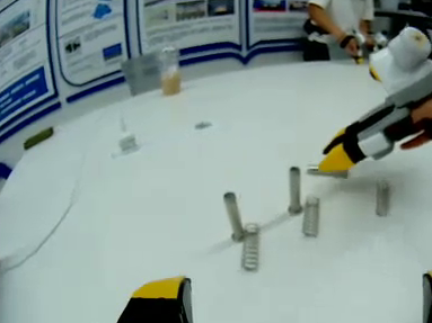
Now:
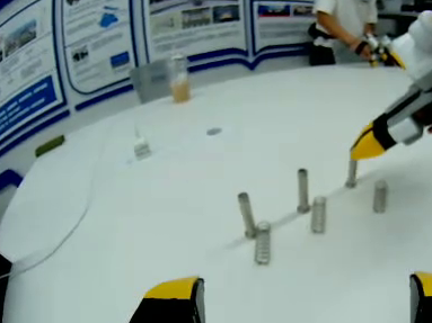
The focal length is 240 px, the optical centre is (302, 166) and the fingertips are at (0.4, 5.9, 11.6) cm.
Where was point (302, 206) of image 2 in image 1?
[294, 207]
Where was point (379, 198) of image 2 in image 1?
[381, 200]
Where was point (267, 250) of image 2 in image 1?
[255, 254]
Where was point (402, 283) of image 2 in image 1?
[395, 289]
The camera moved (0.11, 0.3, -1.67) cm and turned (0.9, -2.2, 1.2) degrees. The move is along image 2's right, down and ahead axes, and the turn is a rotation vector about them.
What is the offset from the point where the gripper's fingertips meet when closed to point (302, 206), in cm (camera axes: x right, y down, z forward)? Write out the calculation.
Match in image 1: (294, 207)
Lens distortion: small
Without the rotation = (294, 207) rotated by (-0.9, 2.2, -1.2) degrees = (304, 211)
Disparity in y = 211 - 206 = 5 px, too small to triangulate
Depth by eye ~ 29.2 cm
Right of the camera = (x - centre x) * depth / focal length = (302 - 302) * 29.2 / 240 = 0.0 cm
Down from the camera = (y - centre y) * depth / focal length = (206 - 166) * 29.2 / 240 = 4.9 cm
From the fingertips = (right, down, depth) - fingertips = (0.0, 4.9, 29.2) - (0.4, 5.9, 11.6) = (-0.4, -1.0, 17.6) cm
Would the fingertips close on that exact spot? no
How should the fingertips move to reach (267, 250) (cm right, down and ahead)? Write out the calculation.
Match in image 1: (255, 254)
Lens distortion: small
Without the rotation = (255, 254) rotated by (-0.9, 2.2, -1.2) degrees = (266, 259)
Disparity in y = 259 - 250 = 9 px, too small to triangulate
Depth by eye ~ 24.2 cm
Right of the camera ~ -3.7 cm
Down from the camera ~ 8.9 cm
From the fingertips = (right, down, depth) - fingertips = (-3.7, 8.9, 24.2) - (0.4, 5.9, 11.6) = (-4.1, 3.0, 12.6) cm
Would the fingertips close on that exact spot? no
